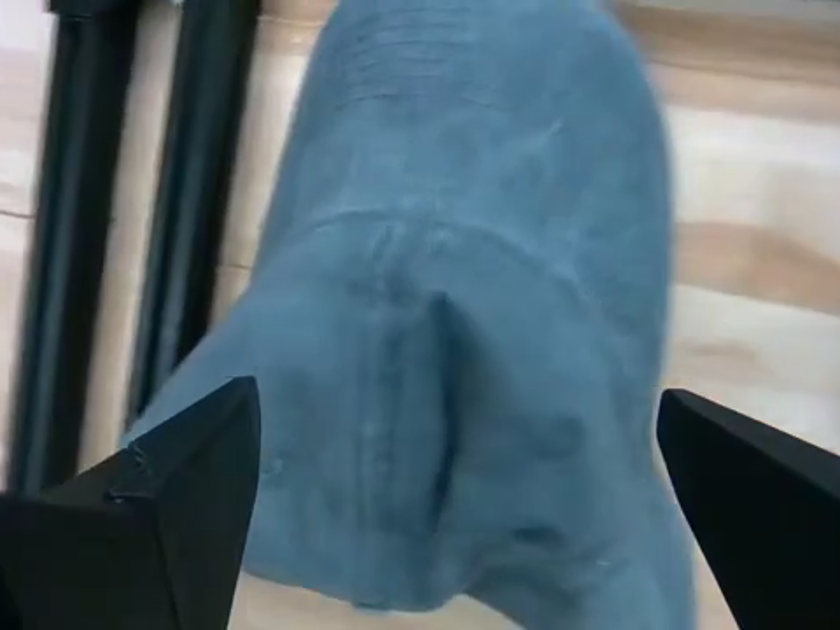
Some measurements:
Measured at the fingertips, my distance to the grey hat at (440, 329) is 1.5 in.
